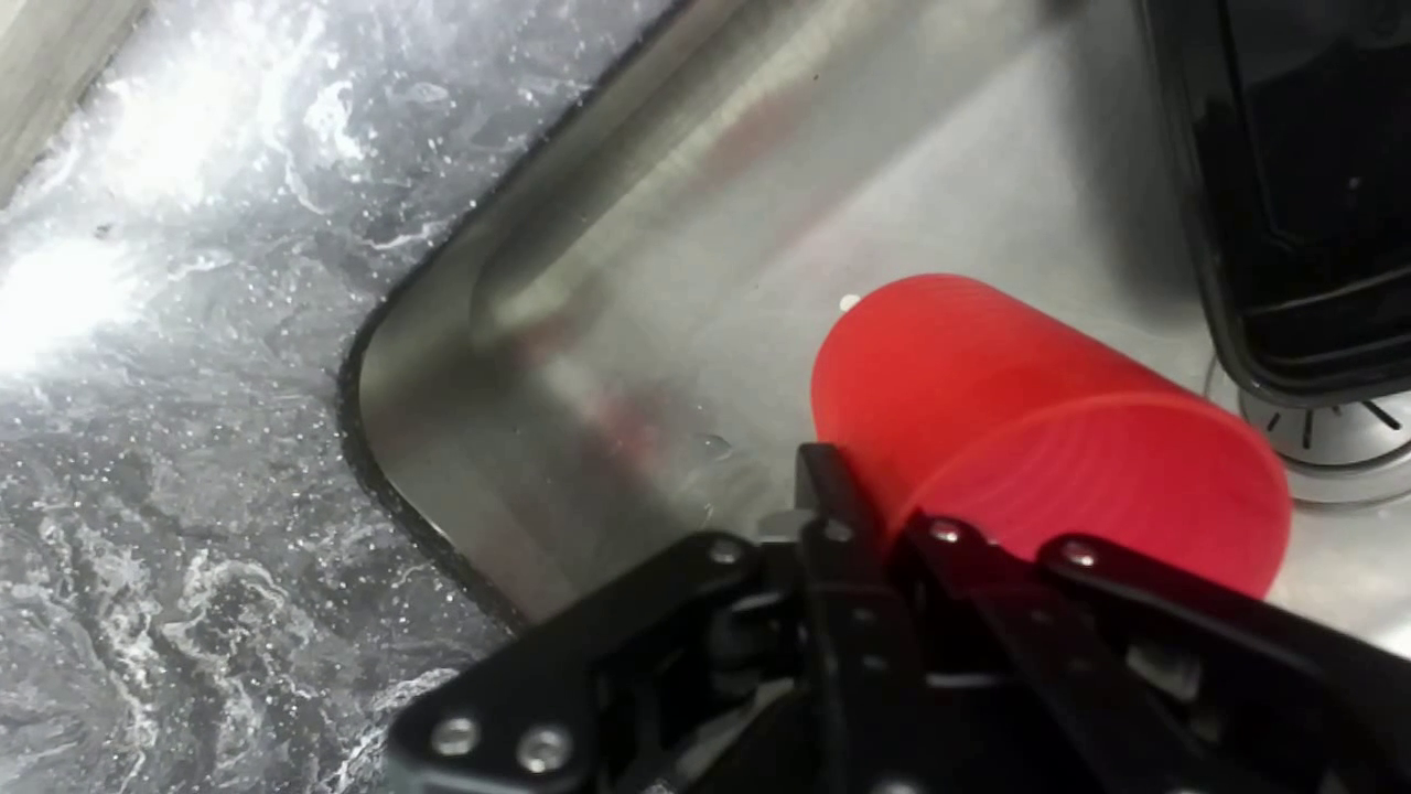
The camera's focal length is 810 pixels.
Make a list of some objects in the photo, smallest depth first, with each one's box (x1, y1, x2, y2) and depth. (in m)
- black plastic tray: [1144, 0, 1411, 405], 0.307 m
- metal sink drain: [1206, 363, 1411, 505], 0.348 m
- stainless steel sink: [353, 0, 1411, 651], 0.355 m

